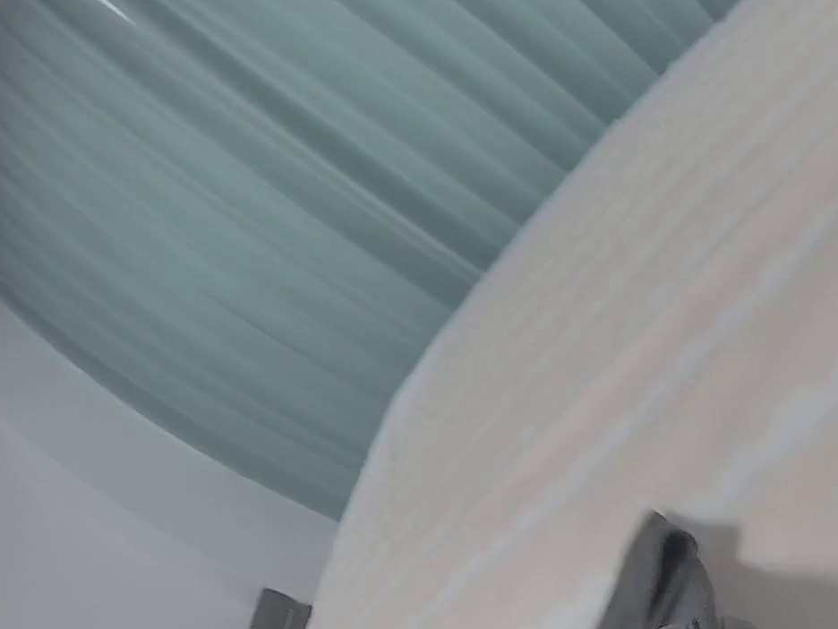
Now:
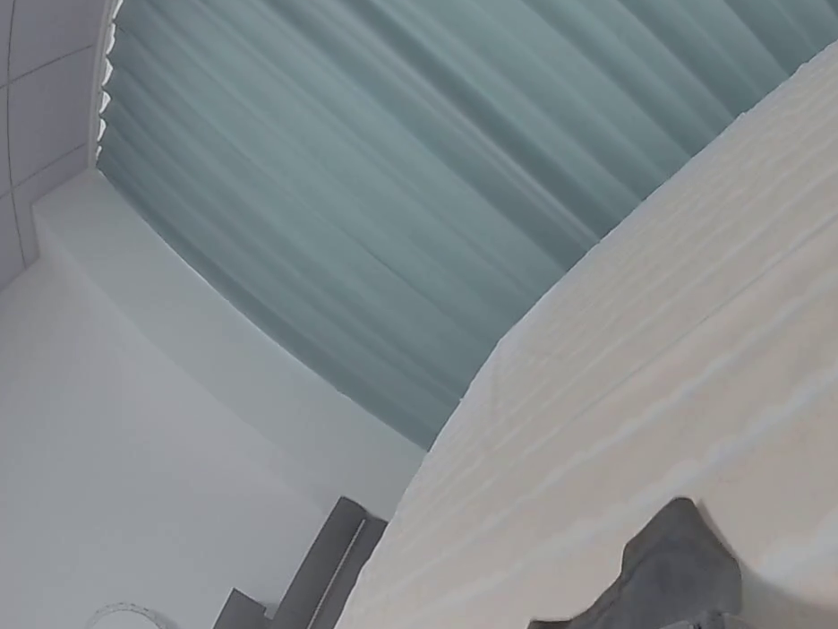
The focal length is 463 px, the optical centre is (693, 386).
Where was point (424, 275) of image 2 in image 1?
[307, 337]
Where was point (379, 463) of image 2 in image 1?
[293, 545]
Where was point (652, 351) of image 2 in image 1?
[539, 414]
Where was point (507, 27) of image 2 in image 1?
[363, 59]
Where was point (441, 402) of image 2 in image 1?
[348, 470]
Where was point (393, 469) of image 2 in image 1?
[309, 549]
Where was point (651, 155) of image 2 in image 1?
[528, 179]
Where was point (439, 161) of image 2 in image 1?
[306, 213]
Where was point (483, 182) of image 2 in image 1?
[355, 229]
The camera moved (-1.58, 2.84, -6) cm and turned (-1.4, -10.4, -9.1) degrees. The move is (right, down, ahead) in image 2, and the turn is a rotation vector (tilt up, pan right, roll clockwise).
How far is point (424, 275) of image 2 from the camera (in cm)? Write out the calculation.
Match in image 1: (307, 337)
Lens distortion: too large to triangulate
Depth by eye: about 163.6 cm
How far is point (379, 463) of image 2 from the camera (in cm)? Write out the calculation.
Match in image 1: (293, 545)
Lens distortion: too large to triangulate
Depth by eye: about 207.9 cm
